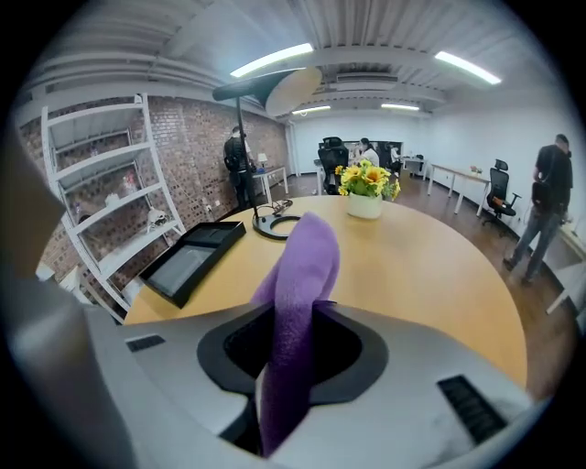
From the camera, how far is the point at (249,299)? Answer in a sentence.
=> Its depth is about 9.4 inches.
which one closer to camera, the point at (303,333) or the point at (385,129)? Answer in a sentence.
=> The point at (303,333) is nearer the lens.
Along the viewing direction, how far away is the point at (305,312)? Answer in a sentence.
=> The depth is 3.4 inches.
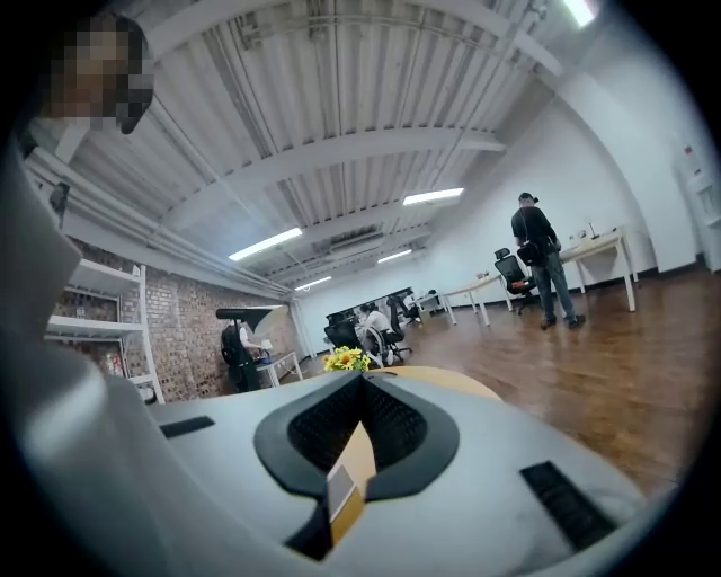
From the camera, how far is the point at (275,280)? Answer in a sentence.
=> Its depth is about 179.1 inches.
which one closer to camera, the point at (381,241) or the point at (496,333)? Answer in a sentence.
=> The point at (496,333) is nearer the lens.
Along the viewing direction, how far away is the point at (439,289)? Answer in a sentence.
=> The depth is 199.5 inches.
